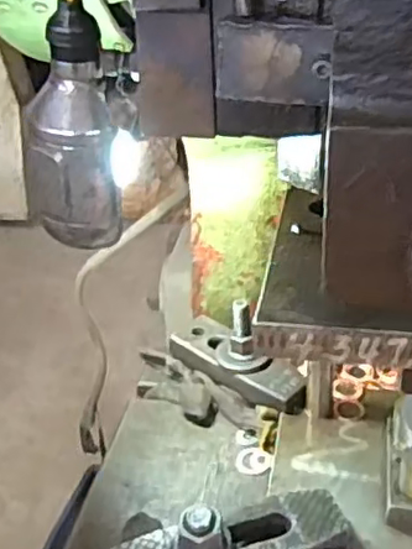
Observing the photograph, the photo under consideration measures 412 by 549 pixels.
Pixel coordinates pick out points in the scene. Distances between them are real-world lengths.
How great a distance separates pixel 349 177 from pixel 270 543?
29.0cm

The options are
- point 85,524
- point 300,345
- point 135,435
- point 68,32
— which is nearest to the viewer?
point 300,345

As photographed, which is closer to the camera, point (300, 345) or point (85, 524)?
point (300, 345)

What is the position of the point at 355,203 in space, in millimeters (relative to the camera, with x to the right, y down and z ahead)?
(82, -39, 395)

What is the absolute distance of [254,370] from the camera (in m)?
0.709

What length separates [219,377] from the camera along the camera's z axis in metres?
0.724

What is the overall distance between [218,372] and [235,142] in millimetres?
225

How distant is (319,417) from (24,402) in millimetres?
1658

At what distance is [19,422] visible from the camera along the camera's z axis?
212.8 centimetres

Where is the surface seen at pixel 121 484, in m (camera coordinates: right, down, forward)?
(-0.072, 0.183, 0.669)

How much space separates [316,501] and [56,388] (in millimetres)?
1751

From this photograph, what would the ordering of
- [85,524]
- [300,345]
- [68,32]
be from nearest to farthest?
1. [300,345]
2. [68,32]
3. [85,524]

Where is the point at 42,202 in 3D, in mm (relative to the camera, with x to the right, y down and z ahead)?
(-128, -58, 591)

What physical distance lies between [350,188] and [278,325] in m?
0.101

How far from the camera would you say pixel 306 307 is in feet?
1.510

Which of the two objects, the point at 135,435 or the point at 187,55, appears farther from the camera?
the point at 135,435

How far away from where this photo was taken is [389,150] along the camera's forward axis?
37.3cm

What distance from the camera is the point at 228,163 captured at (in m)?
0.737

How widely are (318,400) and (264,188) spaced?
22.4 cm

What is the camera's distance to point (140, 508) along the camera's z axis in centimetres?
64.8

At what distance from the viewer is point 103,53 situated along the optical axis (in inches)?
21.16

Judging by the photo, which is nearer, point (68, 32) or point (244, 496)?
point (68, 32)

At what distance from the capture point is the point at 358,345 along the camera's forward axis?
444 mm
